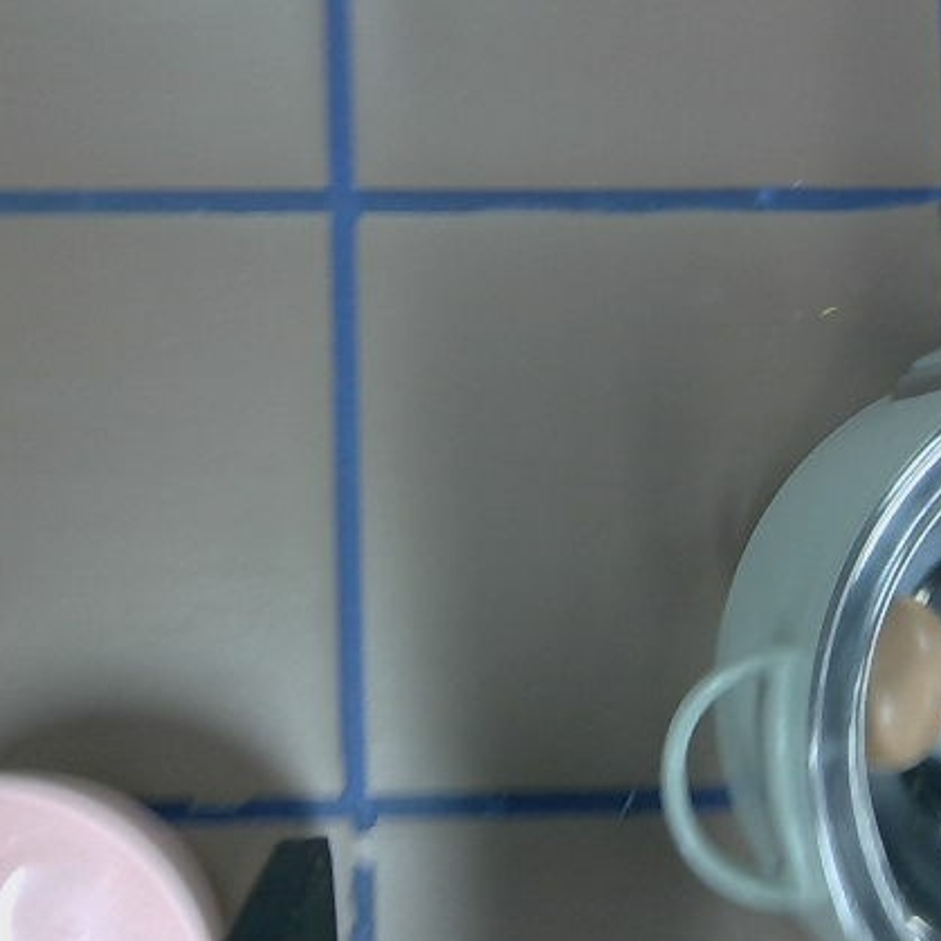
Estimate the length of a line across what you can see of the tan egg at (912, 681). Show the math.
Real span: about 5.3 cm
Edge pixels: (905, 769), (919, 603)
Span in the image = sqrt((919 - 905)^2 + (769 - 603)^2) = 167 px
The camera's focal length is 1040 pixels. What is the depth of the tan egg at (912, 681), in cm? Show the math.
Distance = focal length * real span / span in the image = 1040 * 5.3 / 167 = 33.0 cm
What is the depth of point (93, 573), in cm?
40.0
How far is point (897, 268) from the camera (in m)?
0.418
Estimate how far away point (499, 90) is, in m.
0.414
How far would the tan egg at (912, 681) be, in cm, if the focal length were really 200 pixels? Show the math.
Distance = focal length * real span / span in the image = 200 * 5.3 / 167 = 6.3 cm
